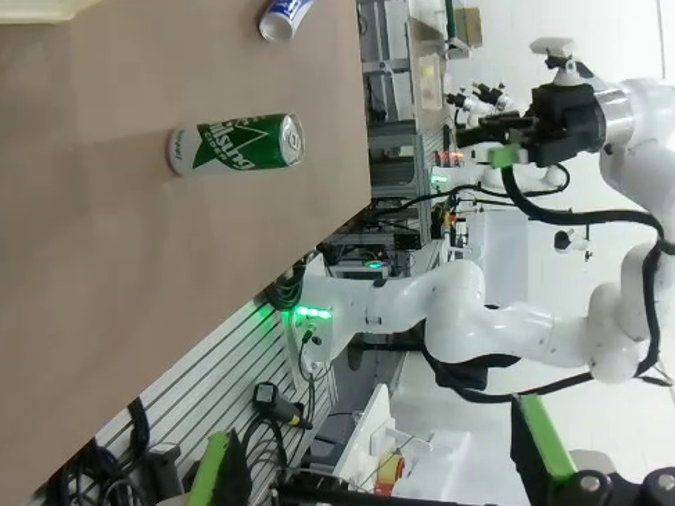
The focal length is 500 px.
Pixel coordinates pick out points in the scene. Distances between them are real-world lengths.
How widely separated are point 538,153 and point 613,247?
12.687ft

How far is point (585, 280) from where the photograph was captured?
13.102 feet

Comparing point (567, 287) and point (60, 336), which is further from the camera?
point (567, 287)

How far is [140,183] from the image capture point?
1.493 ft

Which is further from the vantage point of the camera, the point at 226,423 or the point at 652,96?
the point at 226,423

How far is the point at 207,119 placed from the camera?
553 mm

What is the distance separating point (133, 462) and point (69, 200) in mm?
390

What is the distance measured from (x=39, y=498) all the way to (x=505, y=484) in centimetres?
123.1

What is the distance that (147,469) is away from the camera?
2.005 feet

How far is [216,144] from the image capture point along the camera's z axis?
0.474 metres

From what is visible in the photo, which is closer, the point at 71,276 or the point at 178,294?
the point at 71,276

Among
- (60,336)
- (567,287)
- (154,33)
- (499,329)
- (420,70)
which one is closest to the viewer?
(60,336)

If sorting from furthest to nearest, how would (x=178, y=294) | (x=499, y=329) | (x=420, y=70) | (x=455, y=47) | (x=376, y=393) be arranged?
1. (x=455, y=47)
2. (x=420, y=70)
3. (x=376, y=393)
4. (x=499, y=329)
5. (x=178, y=294)

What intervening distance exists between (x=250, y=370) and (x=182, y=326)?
1.390 ft

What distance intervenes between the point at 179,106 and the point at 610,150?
55.5 centimetres

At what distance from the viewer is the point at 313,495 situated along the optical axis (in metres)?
0.690

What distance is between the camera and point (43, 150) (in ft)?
1.123

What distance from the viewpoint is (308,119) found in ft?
2.668

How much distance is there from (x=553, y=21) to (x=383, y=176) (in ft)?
7.122

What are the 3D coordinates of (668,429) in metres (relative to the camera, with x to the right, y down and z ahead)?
(2.196, 1.164, 2.687)

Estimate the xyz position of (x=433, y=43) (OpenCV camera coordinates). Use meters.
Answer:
(0.559, -1.257, 2.797)

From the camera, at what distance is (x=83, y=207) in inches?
15.23

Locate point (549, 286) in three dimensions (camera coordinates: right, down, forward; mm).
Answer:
(1858, 285, 4135)
